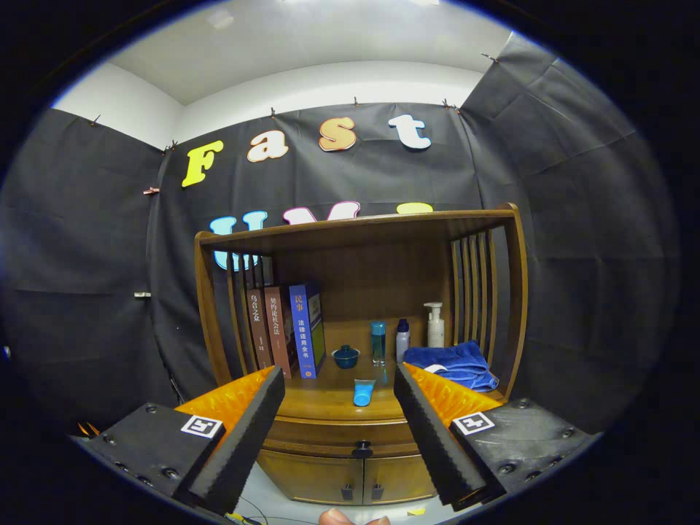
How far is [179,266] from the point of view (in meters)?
1.029

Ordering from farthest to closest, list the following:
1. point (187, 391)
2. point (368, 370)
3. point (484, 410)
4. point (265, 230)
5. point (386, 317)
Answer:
point (187, 391) > point (386, 317) > point (368, 370) > point (265, 230) > point (484, 410)

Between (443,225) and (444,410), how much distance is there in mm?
361

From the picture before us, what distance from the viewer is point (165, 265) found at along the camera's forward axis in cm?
102.4

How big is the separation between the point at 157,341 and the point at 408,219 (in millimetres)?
1442

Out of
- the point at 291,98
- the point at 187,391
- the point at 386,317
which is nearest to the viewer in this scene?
the point at 386,317

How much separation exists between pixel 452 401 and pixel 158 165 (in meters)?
1.830

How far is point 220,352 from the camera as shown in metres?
0.359

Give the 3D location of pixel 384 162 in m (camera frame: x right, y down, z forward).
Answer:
(0.167, -0.540, 1.024)

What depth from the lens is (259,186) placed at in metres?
1.054

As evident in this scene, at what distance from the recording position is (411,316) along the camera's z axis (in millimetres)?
661

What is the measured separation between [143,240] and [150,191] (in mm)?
358

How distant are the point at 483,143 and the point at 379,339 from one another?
3.908 feet

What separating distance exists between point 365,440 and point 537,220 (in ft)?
3.316

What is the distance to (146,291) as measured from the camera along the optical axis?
0.949 metres

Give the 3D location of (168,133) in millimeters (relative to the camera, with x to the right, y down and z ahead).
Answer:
(-1355, -1167, 1137)

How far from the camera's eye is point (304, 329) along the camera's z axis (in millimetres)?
520

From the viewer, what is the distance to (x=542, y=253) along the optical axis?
71.6 centimetres

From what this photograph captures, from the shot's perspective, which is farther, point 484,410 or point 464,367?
point 464,367

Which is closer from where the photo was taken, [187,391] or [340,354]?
[340,354]

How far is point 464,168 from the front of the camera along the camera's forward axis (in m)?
1.000

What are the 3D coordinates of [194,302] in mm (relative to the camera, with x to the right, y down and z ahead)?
(-810, 231, 1042)

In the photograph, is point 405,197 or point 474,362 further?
point 405,197
